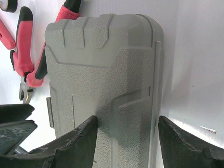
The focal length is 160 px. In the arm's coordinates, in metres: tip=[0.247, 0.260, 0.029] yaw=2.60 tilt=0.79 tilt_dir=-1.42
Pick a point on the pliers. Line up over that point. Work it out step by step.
Pliers: at (26, 54)
Where the gripper would land: (128, 119)
Error right in the image ≈ -0.199 m
Error up in the image ≈ 0.052 m
Image right, in the arm's axes = (cos(yaw), sin(yaw)) = (cos(2.60), sin(2.60)) = (-0.857, 0.516)
Image up, in the arm's axes = (-sin(yaw), cos(yaw)) = (-0.516, -0.857)
Move = error right · image right + error up · image up = -0.199 · (-0.857, 0.516) + 0.052 · (-0.516, -0.857) = (0.144, -0.147) m
Target = tip + move = (0.247, 0.260) + (0.144, -0.147) = (0.391, 0.113) m
Length of the move = √(0.144² + (-0.147)²) = 0.206 m
Lined up before the move (within 0.02 m)? 0.206 ≥ 0.02, so no
